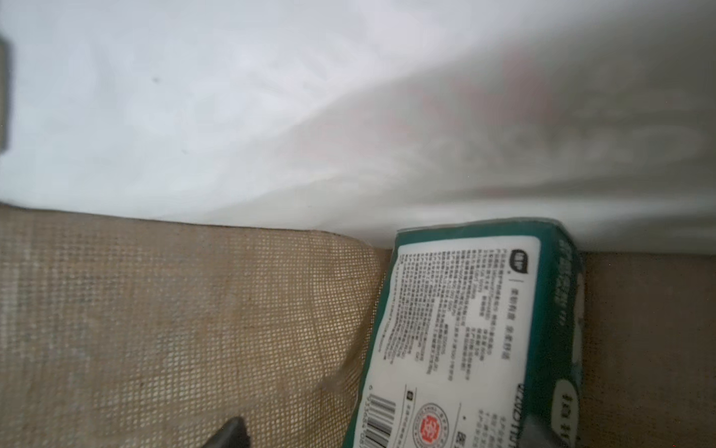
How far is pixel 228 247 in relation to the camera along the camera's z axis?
6.50 inches

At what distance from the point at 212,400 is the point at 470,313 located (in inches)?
4.76

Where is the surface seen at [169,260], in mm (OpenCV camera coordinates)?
(-79, 15, 150)

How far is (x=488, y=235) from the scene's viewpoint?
0.443ft

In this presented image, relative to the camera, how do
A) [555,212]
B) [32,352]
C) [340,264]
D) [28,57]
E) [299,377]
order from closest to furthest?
1. [28,57]
2. [555,212]
3. [32,352]
4. [299,377]
5. [340,264]

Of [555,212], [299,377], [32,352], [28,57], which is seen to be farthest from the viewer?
[299,377]

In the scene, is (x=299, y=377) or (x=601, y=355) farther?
(x=299, y=377)

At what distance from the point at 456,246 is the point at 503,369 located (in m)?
0.05

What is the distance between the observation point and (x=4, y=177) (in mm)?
102

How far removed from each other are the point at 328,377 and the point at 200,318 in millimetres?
71

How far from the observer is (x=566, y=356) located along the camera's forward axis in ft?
0.40

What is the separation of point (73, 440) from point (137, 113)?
0.14 metres

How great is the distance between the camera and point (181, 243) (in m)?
0.15

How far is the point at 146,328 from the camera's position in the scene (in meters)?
0.15

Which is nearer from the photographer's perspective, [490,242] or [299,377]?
[490,242]

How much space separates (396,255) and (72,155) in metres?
0.13

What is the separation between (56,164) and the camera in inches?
3.55

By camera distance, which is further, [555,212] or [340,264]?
[340,264]

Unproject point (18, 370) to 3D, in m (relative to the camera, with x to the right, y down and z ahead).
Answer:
(-0.121, 0.049, 0.129)

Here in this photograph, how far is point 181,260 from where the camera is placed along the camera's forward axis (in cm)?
15.3

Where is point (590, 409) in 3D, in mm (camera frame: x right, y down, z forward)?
(108, 80, 144)

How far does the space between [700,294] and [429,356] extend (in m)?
0.11

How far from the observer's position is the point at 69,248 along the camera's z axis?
13.1 cm
